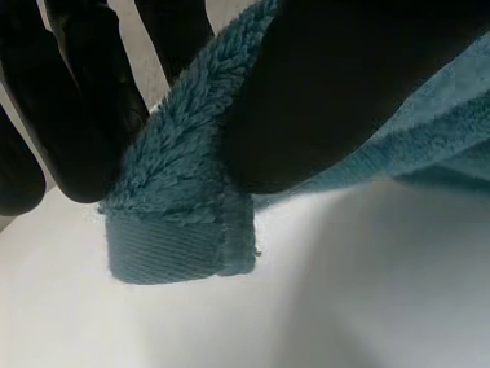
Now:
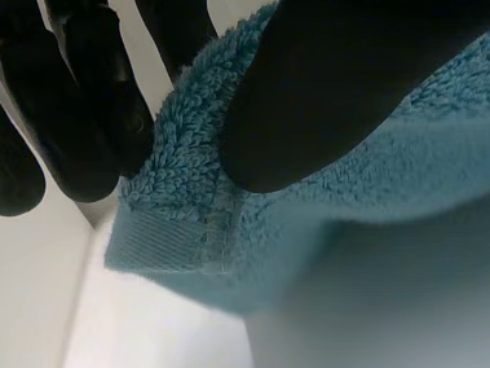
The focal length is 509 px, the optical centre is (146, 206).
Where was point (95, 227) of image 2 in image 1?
out of view
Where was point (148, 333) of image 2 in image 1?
[34, 344]
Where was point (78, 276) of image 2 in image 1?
out of view
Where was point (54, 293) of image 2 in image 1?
out of view
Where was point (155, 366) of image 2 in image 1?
out of view
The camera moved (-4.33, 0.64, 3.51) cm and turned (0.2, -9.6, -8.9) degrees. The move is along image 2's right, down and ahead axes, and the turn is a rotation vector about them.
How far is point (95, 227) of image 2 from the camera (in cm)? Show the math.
Same point in image 1: out of view, so can't triangulate
Estimated depth ~ 74.7 cm
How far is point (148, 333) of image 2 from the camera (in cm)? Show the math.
Same point in image 1: (34, 344)
Lens distortion: small
Corrected for the turn = (34, 344) rotated by (-0.2, 9.6, 8.9) degrees = (101, 330)
Shift in x = 101 - 148 = -47 px
Pixels from centre = 101 - 146 = -45 px
Depth = (focal length * move right - pixels from centre * move ahead) / shift = (509 * (-4.33) - (-45) * 3.51) / (-47) = (-2203.97 - (-157.95)) / (-47) = -2046.02 / (-47) = 43.5 cm
